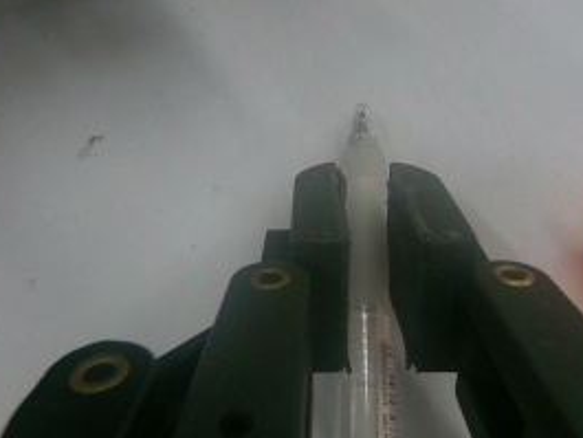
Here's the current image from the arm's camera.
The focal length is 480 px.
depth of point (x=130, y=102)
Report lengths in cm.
approx. 13.6 cm

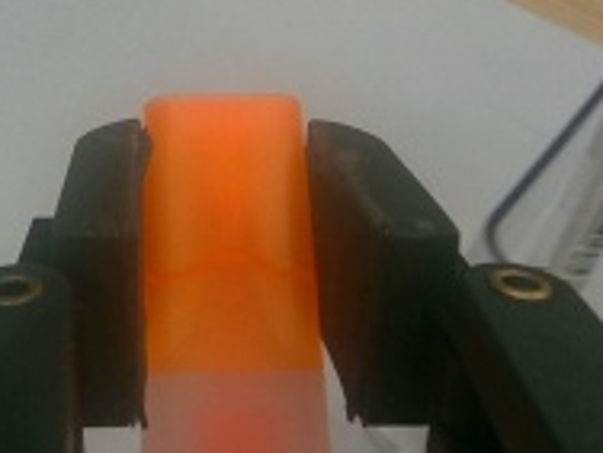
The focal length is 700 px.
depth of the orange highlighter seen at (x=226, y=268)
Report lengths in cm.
approx. 8.4 cm

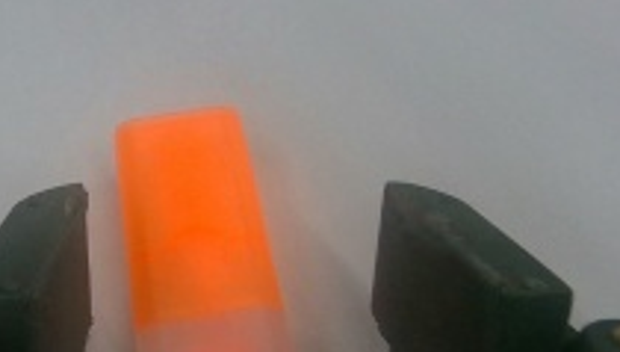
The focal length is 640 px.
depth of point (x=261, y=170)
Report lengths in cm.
approx. 13.0 cm

